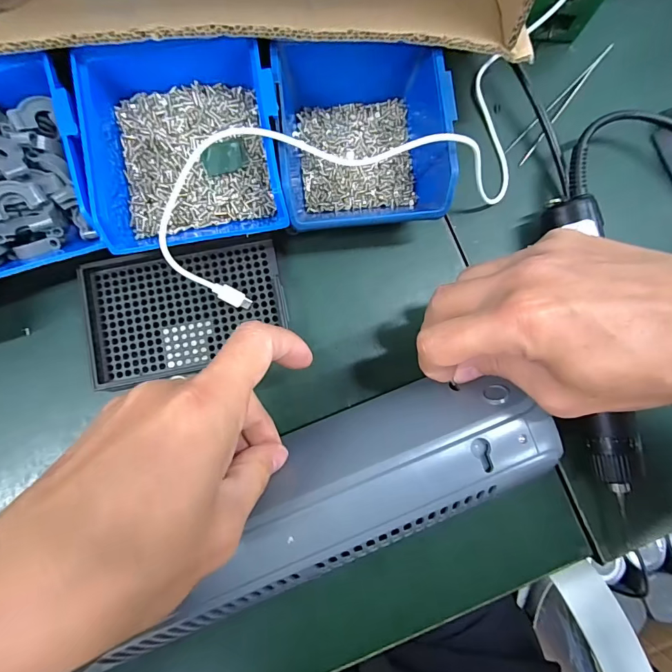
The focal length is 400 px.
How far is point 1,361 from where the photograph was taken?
30.0 cm

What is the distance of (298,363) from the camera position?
0.216 meters

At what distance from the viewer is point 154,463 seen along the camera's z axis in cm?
13.7

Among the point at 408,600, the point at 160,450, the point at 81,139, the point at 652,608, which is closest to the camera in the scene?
the point at 160,450

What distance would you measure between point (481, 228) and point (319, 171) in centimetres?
13.4

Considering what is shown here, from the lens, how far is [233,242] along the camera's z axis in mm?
292

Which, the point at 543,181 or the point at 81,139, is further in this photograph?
the point at 543,181

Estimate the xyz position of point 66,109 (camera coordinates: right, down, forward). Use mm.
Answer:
(-166, -140, 247)

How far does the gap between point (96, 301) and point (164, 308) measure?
4.7 centimetres

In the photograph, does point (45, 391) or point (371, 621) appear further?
point (45, 391)

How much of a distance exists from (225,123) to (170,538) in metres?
0.274

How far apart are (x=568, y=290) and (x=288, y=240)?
20.2 cm

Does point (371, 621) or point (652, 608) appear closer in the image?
point (371, 621)

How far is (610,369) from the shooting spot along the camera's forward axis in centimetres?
16.3

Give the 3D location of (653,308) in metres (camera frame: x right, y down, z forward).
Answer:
(0.125, -0.011, 0.158)

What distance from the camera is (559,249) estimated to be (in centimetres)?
18.5

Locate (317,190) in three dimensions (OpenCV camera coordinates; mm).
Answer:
(-14, -109, 301)

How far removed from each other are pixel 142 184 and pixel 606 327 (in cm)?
29.4

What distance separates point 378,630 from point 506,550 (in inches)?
4.19

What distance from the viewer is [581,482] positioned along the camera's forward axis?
29.9cm

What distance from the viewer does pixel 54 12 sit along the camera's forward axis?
0.826 ft

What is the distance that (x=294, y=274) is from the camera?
305 millimetres

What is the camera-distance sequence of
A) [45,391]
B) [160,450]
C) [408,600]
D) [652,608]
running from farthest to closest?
[652,608] → [45,391] → [408,600] → [160,450]
